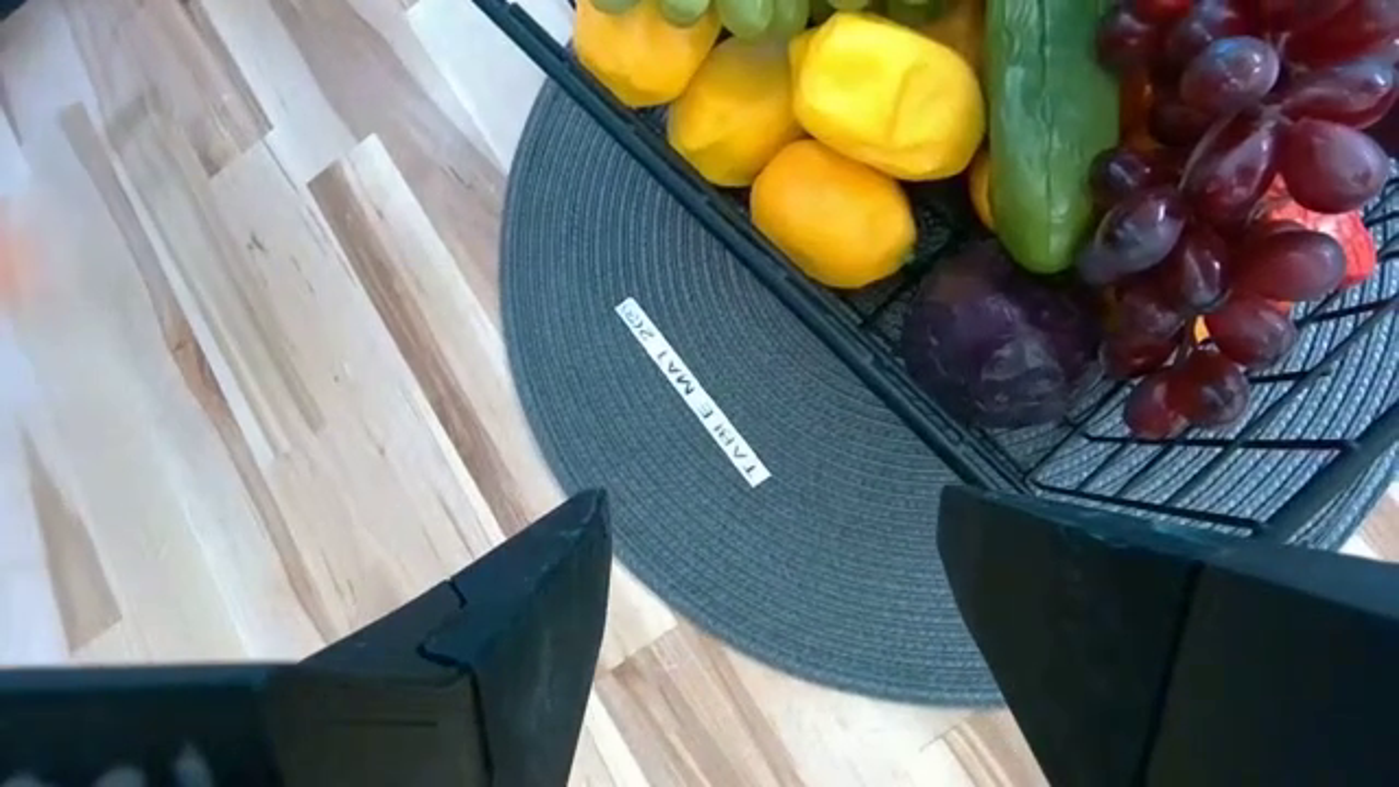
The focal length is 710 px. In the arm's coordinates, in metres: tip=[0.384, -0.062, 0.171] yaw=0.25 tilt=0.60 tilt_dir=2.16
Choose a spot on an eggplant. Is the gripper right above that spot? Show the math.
Eggplant: pixel (995, 335)
Going straight down, the gripper lands at: (840, 532)
Gap right in the image ≈ 0.053 m
Gap up in the image ≈ 0.060 m
Image right, in the arm's axes = (cos(yaw), sin(yaw)) = (cos(0.25), sin(0.25)) = (0.969, 0.247)
Image up, in the arm's axes = (-sin(yaw), cos(yaw)) = (-0.247, 0.969)
Move = gap right · image right + gap up · image up = 0.053 · (0.969, 0.247) + 0.060 · (-0.247, 0.969) = (0.037, 0.071) m
Goal = tip + move = (0.384, -0.062) + (0.037, 0.071) = (0.421, 0.009) m
Length of the move = √(0.037² + 0.071²) = 0.080 m
Lined up (within 0.02 m)? 0.080 ≥ 0.02, so no
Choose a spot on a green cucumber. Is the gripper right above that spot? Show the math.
Green cucumber: pixel (1032, 119)
Going straight down, the gripper lands at: (840, 532)
Gap right in the image ≈ 0.063 m
Gap up in the image ≈ 0.116 m
Image right, in the arm's axes = (cos(yaw), sin(yaw)) = (cos(0.25), sin(0.25)) = (0.969, 0.247)
Image up, in the arm's axes = (-sin(yaw), cos(yaw)) = (-0.247, 0.969)
Move = gap right · image right + gap up · image up = 0.063 · (0.969, 0.247) + 0.116 · (-0.247, 0.969) = (0.032, 0.128) m
Goal = tip + move = (0.384, -0.062) + (0.032, 0.128) = (0.416, 0.066) m
Length of the move = √(0.032² + 0.128²) = 0.132 m
Lined up (within 0.02 m)? 0.132 ≥ 0.02, so no
